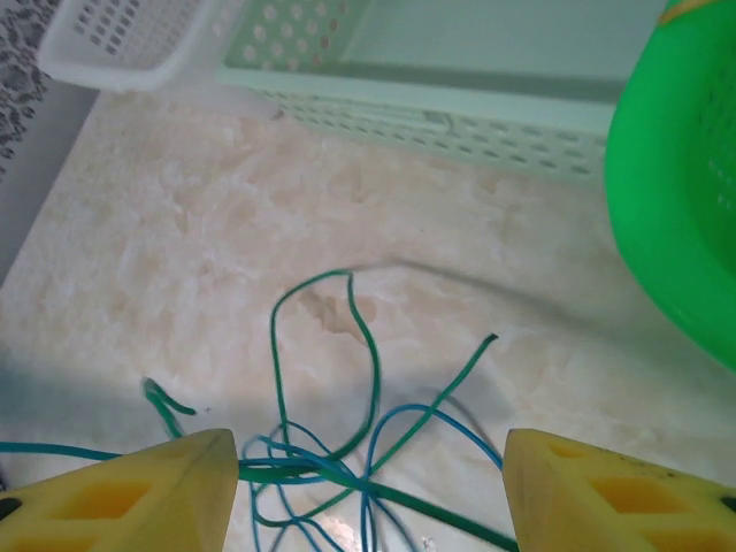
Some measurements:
[INFO] in-plane offset from the tool axis to the bright green basket seen at <671, 155> (cm; positive means right and down): [8, -5]
[INFO] wrist-cam gripper alignment to the pale green basket seen at <501, 83> (cm; use signs: + is right and down): [8, -6]
[INFO] jaw tips to the bright green basket seen at <671, 155> forward along the approach axis (cm): 5
